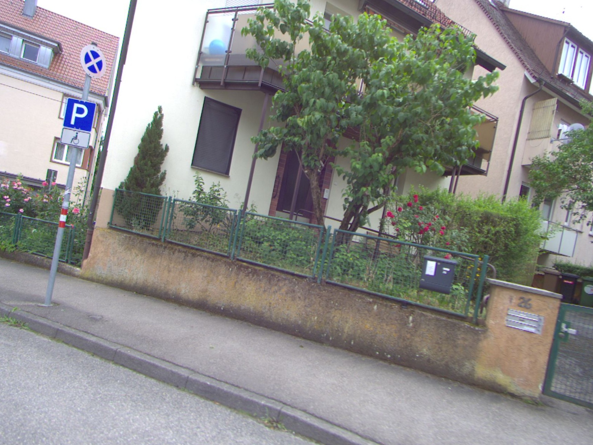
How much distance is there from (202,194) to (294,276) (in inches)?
110

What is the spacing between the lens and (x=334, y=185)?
9470 millimetres

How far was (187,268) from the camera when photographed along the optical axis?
599 centimetres

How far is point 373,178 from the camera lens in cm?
543

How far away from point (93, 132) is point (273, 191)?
4215 mm

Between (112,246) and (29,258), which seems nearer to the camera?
(112,246)

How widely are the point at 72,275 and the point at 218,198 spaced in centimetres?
333

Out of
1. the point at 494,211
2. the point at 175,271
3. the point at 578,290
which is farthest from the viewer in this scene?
the point at 578,290

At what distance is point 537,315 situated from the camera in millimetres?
4161

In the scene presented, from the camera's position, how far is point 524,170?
15522 mm

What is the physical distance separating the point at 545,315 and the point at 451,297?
1.17 meters

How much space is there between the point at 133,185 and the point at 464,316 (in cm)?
585

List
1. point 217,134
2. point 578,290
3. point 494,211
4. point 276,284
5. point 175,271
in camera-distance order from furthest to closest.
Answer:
point 578,290 > point 217,134 > point 494,211 > point 175,271 > point 276,284

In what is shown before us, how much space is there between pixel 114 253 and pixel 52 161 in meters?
22.6

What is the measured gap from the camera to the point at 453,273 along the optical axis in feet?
14.8

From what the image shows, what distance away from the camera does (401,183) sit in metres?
10.6

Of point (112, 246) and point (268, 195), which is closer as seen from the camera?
point (112, 246)

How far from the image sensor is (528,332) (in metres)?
4.18

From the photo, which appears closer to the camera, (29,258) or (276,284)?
(276,284)

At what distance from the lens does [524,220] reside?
25.7ft

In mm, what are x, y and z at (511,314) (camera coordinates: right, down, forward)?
(2450, 1009, 4256)

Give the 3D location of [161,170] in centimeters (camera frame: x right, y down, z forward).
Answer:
(-279, -105, 749)

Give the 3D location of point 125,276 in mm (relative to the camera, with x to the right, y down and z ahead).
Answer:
(-3126, 943, 6516)
